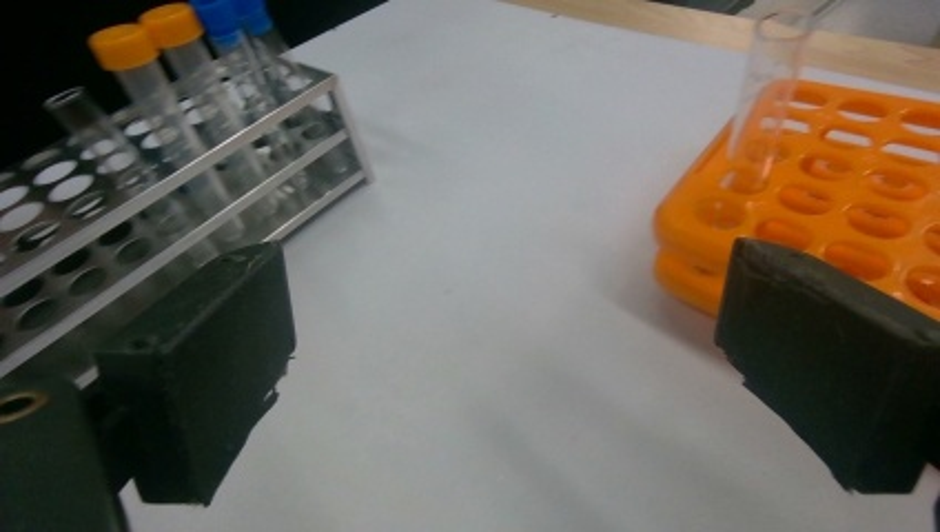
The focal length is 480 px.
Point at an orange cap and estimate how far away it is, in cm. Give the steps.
Position in the image: (123, 47)
Endpoints: (99, 59), (146, 35)
Size in the image = sqrt((146 - 99)^2 + (59 - 35)^2) = 53 px
Physical size ≈ 2.2 cm
Depth = focal length * physical size / size in the image = 480 * 2.2 / 53 = 19.9 cm
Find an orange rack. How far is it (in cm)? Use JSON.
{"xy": [847, 205], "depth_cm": 17.4}
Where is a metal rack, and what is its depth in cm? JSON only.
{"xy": [89, 264], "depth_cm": 23.2}
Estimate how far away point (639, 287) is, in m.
0.23
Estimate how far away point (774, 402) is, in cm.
8.2
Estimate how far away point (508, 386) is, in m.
0.20
